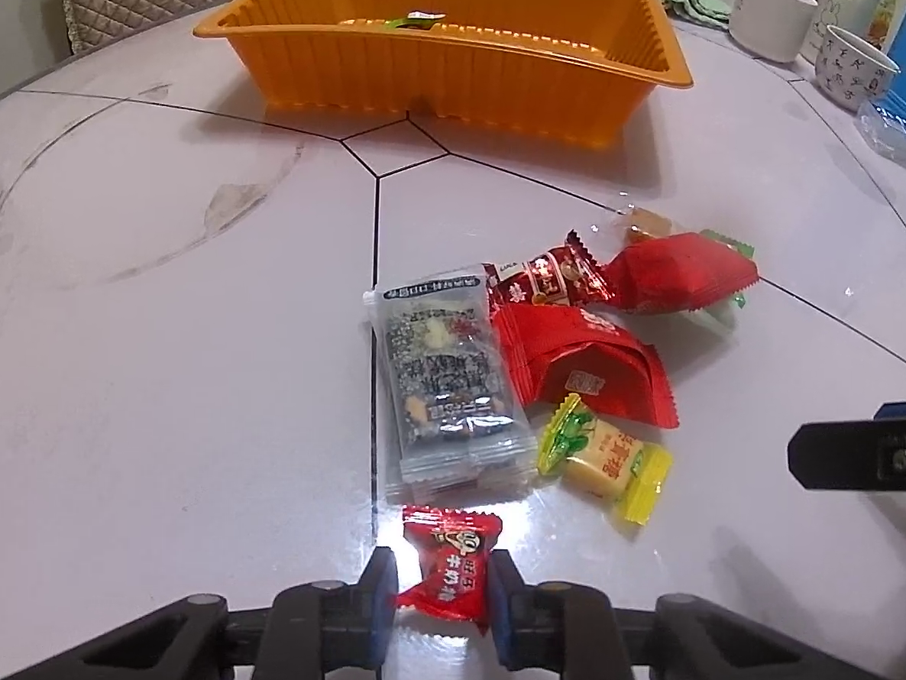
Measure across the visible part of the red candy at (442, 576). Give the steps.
Real size ≈ 3.0 cm
Opposite edges: (436, 616), (454, 510)
Size in pixels = √((454 − 436)² + (616 − 510)²) = 108 px
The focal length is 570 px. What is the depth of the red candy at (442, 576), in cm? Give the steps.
Distance = focal length × real size ÷ size in pixels = 570 × 3.0 ÷ 108 = 15.8 cm
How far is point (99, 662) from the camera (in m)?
0.071
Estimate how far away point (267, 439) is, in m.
0.198
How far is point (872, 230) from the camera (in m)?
0.292
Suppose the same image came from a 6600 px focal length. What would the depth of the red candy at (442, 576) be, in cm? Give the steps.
Distance = focal length × real size ÷ size in pixels = 6600 × 3.0 ÷ 108 = 183.3 cm
